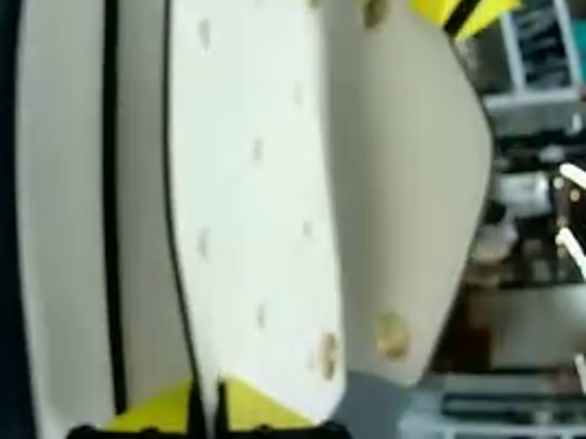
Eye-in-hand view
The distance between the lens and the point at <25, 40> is 10.8 centimetres.
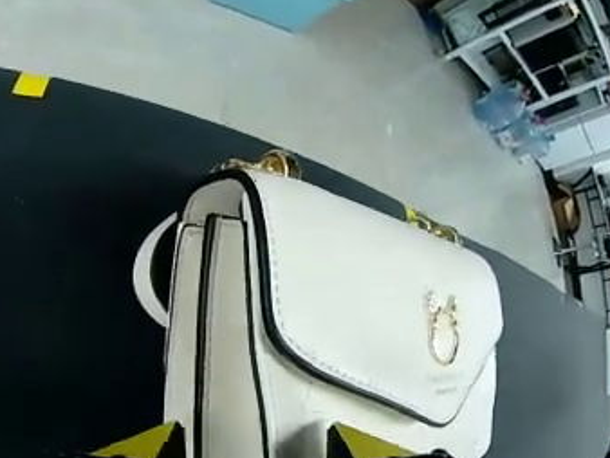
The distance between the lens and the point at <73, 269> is 13.3 centimetres.
